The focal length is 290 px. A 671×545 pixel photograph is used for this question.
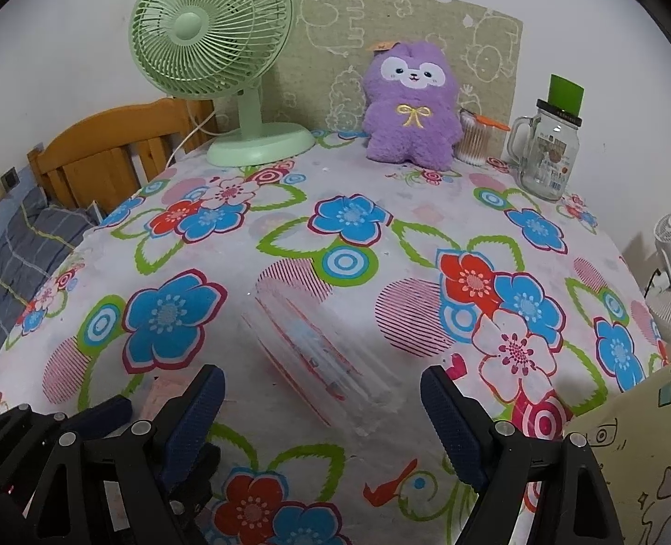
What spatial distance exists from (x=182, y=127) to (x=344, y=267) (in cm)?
50.7

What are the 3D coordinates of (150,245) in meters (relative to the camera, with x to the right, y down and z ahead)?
(-0.179, -0.029, 0.236)

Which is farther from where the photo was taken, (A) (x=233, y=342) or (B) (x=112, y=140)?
(B) (x=112, y=140)

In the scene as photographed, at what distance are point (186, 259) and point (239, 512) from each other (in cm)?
19.6

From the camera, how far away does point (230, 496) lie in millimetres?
98

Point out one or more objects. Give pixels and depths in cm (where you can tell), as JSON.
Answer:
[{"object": "wooden slatted bed headboard", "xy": [106, 161], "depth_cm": 55.4}, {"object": "purple plush animal toy", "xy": [413, 110], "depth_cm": 31.7}, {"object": "clear packet", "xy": [320, 369]}, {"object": "pale green desk fan", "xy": [218, 63], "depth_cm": 23.8}, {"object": "glass handled jar", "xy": [550, 151]}, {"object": "floral-print cloth", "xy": [278, 235], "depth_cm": 24.1}]

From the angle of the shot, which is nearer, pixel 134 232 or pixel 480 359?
pixel 480 359

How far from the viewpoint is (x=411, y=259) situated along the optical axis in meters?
0.219

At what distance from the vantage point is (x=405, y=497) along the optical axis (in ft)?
0.328

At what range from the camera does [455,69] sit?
13.93 inches

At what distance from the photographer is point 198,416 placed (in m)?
0.081

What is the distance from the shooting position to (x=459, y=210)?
0.279 m

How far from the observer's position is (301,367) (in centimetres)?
15.3

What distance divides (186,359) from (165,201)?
0.776ft

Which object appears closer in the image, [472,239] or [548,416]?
[548,416]

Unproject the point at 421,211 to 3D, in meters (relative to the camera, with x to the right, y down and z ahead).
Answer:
(0.085, -0.061, 0.272)

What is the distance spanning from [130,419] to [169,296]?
9.6cm

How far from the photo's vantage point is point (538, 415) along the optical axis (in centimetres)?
12.3
